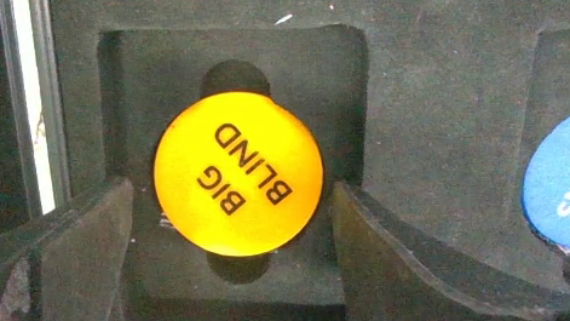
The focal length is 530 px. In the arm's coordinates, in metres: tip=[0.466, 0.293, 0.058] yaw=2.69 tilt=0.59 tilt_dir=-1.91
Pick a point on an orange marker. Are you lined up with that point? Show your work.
Orange marker: at (237, 175)
Where the gripper would land: (228, 183)
Error right in the picture ≈ 0.003 m
Error up in the picture ≈ 0.003 m
Picture right, in the arm's axes = (cos(yaw), sin(yaw)) = (cos(2.69), sin(2.69)) = (-0.900, 0.436)
Picture up, in the arm's axes = (-sin(yaw), cos(yaw)) = (-0.436, -0.900)
Move = error right × picture right + error up × picture up = 0.003 × (-0.900, 0.436) + 0.003 × (-0.436, -0.900) = (-0.004, -0.001) m
Goal = tip + move = (0.466, 0.293) + (-0.004, -0.001) = (0.462, 0.292) m
Distance to move = √((-0.004)² + (-0.001)²) = 0.004 m
Lined up (within 0.02 m)? 0.004 < 0.02, so yes
